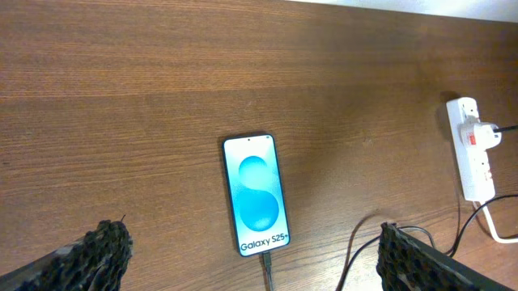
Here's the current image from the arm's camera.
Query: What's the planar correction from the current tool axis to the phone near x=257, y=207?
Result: 0.1 inches left, then 6.3 inches down.
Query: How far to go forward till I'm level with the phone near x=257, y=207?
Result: Approx. 8.4 inches.
